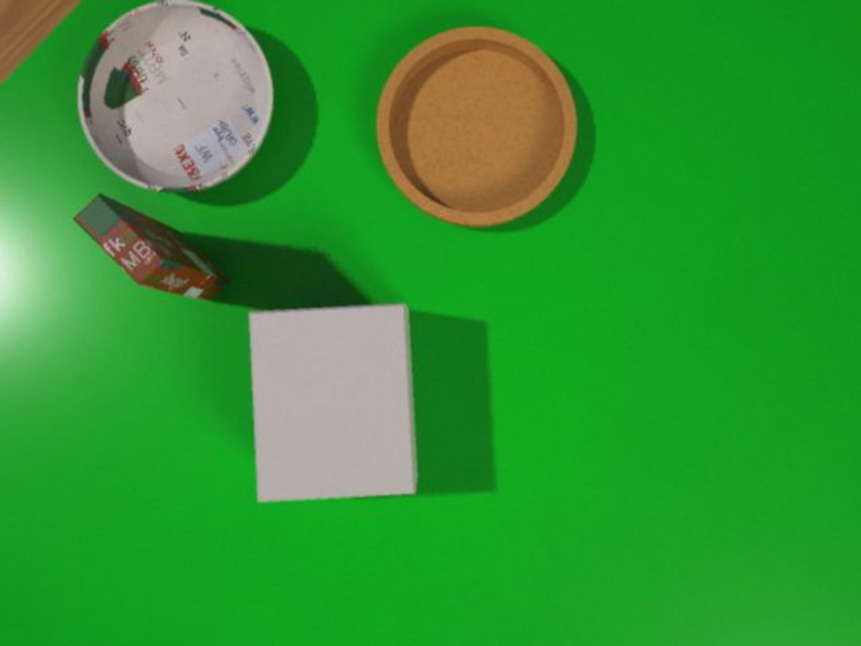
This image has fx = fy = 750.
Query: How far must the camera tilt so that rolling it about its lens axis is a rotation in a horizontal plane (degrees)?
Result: Approx. 2 degrees
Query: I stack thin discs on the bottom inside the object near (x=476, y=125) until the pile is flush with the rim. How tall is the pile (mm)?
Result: Approx. 9 mm
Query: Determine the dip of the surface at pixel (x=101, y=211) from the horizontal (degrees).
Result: Approx. 1 degree
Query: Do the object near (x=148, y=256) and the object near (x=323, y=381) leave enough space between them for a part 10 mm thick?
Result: Yes
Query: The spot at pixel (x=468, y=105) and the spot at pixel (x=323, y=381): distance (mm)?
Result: Approx. 125 mm
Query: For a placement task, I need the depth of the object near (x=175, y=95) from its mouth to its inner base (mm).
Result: Approx. 14 mm
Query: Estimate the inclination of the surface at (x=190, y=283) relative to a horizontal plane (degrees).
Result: Approx. 90 degrees
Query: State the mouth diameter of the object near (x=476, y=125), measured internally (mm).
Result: Approx. 68 mm
